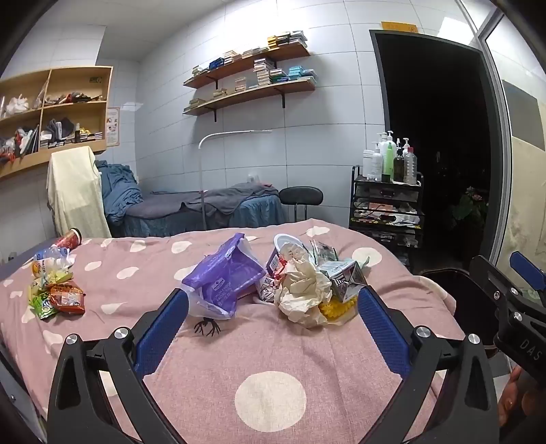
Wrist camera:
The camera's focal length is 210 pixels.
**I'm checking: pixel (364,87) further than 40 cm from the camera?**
yes

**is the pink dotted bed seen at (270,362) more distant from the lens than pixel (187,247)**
no

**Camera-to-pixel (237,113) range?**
156.6 cm

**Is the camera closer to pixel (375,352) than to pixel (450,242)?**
yes

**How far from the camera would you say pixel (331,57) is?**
109.4 cm

